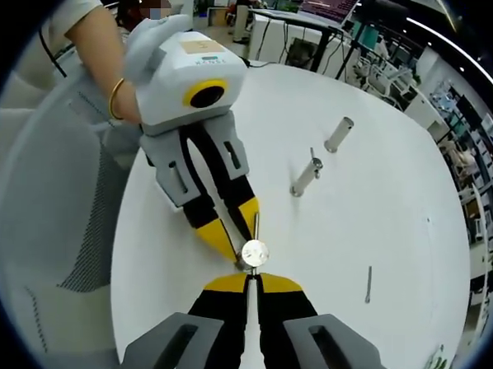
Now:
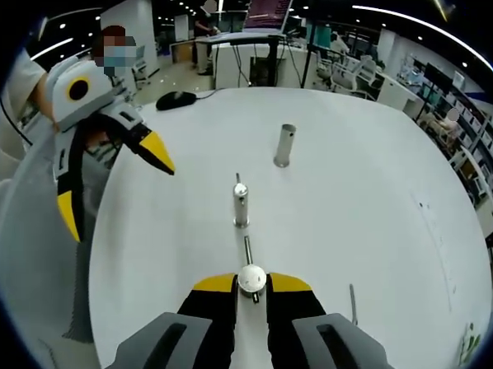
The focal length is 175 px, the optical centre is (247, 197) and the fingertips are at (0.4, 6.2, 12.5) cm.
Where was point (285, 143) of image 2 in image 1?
[340, 132]
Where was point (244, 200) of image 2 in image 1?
[316, 173]
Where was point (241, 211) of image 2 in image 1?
[305, 182]
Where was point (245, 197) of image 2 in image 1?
[318, 170]
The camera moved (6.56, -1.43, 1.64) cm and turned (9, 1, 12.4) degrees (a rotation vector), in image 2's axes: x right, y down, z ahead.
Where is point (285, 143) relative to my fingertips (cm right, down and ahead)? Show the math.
Match in image 1: (340, 132)
Lens distortion: too large to triangulate
Depth by eye ≈ 22.5 cm
Right of the camera ≈ 5.0 cm
Down from the camera ≈ -7.3 cm
Offset = (right, down, depth) - fingertips = (5.0, -7.3, 22.5) - (0.4, 6.2, 12.5) = (4.6, -13.5, 10.0) cm
Between the fingers? no
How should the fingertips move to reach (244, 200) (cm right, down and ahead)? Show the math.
Match in image 1: (316, 173)
Lens distortion: small
With the camera's turn undone = (316, 173) rotated by (-9, -1, -12.4) degrees = (308, 187)
Parallax in x = 308 - 244 = 64 px
Pixels from centre = 308 - 247 = 61 px
Depth = (focal length · move right - pixels from centre · move ahead) / parallax = (175 · 6.56 - 61 · 1.64) / 64 = (1148 - 100.04) / 64 = 1047.96 / 64 = 16.4 cm
Right of the camera = (x - centre x) · depth / focal length = (244 - 247) · 16.4 / 175 = -0.3 cm
Down from the camera = (y - centre y) · depth / focal length = (200 - 197) · 16.4 / 175 = 0.3 cm
Offset = (right, down, depth) - fingertips = (-0.3, 0.3, 16.4) - (0.4, 6.2, 12.5) = (-0.7, -5.9, 3.9) cm
Between the fingers? no
